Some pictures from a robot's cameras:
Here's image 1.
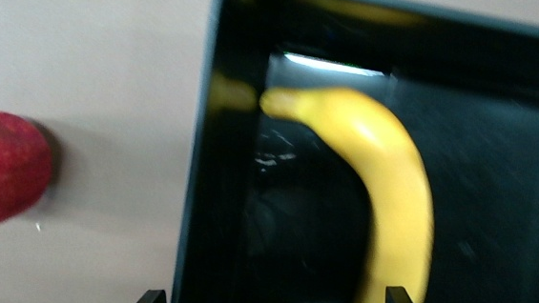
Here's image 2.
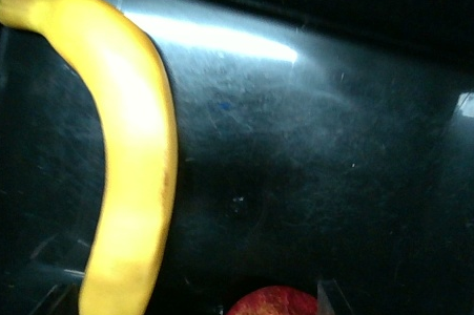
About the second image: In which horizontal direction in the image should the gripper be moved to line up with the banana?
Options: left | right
left

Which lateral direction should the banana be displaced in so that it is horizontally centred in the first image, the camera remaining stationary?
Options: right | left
left

